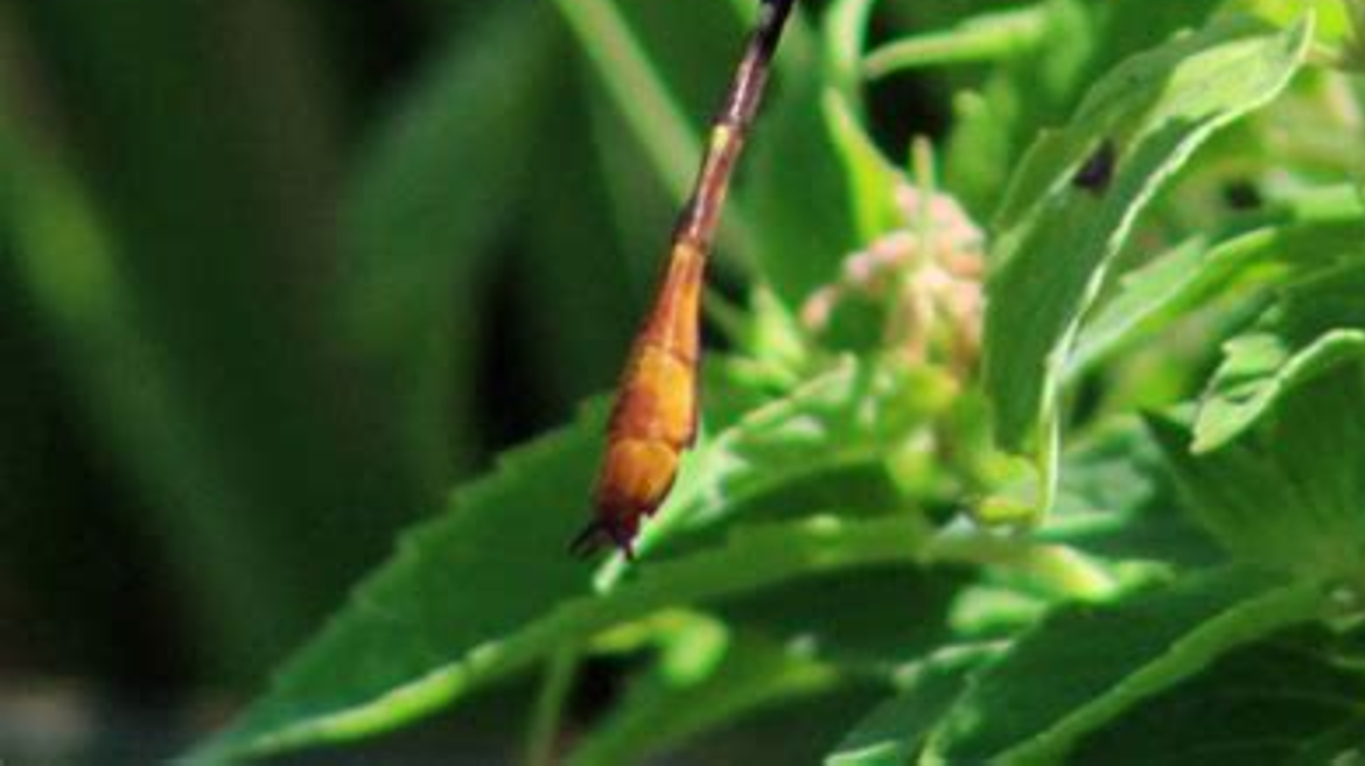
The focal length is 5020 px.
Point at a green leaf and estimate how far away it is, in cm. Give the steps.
Location: (1097, 215)
Endpoints: (985, 386), (1223, 33)
Apparent span = √((1223 − 985)² + (386 − 33)²) = 426 px
Physical span ≈ 1.9 cm
Depth = focal length × physical span / apparent span = 5020 × 1.9 / 426 = 22.4 cm
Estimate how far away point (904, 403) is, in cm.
25.0
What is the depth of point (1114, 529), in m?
0.25
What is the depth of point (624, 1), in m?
0.31
